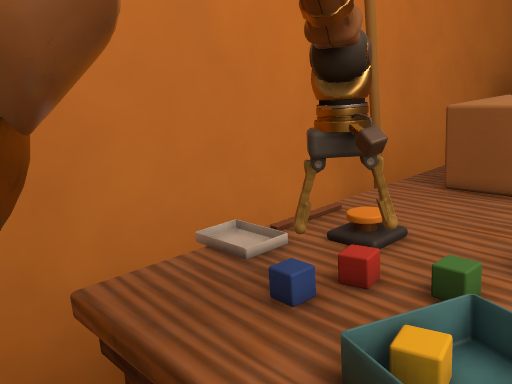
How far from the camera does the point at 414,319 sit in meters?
0.52

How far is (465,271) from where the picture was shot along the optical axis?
62.8 centimetres

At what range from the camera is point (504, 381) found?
47.6cm

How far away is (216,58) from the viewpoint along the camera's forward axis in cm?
119.5

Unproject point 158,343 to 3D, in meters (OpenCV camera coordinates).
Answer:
(-0.123, 0.191, 0.599)

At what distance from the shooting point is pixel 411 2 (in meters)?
1.74

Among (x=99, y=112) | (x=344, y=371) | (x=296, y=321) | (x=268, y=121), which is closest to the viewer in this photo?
(x=344, y=371)

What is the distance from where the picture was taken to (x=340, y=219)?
3.473 feet

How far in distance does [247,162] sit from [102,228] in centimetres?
43.8

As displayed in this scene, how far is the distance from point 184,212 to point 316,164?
0.65 meters

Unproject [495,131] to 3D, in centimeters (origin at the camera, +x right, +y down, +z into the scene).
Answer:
(57.0, -14.4, 113.2)

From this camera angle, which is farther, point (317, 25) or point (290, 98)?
point (290, 98)

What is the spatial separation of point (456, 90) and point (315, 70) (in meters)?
1.71

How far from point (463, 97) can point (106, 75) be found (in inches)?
65.49

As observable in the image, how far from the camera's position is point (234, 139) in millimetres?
1266

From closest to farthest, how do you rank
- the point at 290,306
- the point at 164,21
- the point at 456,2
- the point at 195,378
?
1. the point at 195,378
2. the point at 290,306
3. the point at 164,21
4. the point at 456,2

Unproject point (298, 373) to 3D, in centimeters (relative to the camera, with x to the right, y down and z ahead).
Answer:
(4.6, 19.8, 51.8)

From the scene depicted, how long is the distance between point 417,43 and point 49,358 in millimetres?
1604

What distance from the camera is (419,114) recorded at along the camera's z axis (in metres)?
1.88

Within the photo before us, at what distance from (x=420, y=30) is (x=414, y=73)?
0.532 feet

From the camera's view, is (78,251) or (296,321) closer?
(296,321)

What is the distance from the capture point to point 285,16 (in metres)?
1.33

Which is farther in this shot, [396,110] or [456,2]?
[456,2]
